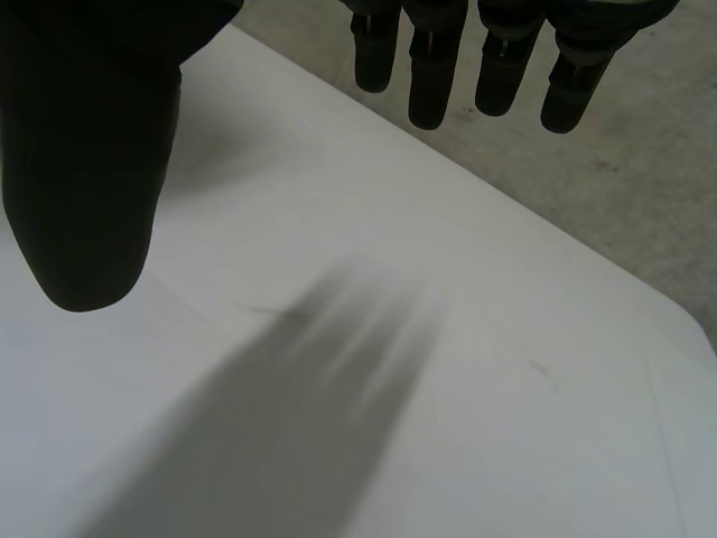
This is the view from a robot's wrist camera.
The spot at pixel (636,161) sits 62.2 cm from the camera.
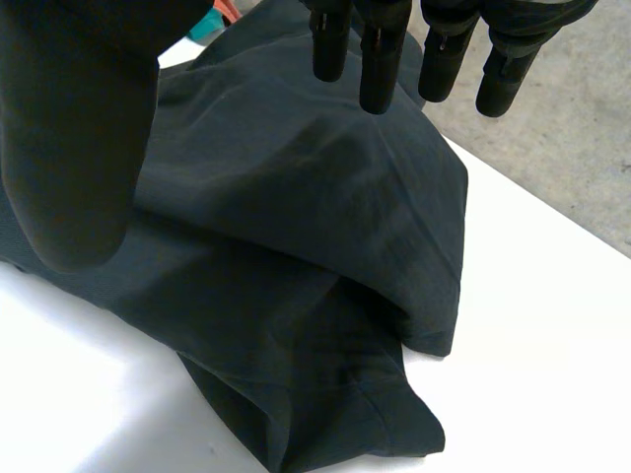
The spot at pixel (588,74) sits 56.7 cm from the camera.
